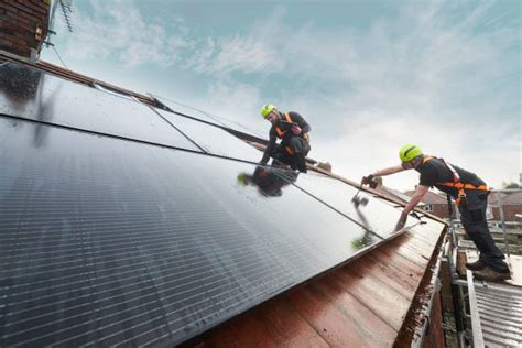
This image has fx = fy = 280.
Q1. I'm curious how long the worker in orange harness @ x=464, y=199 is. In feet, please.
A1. Approx. 5.7 ft

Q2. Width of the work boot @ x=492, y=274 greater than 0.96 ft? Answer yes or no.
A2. No

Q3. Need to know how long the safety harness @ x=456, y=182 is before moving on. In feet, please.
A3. Approx. 2.4 ft

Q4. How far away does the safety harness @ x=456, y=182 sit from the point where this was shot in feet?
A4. Approx. 9.7 ft

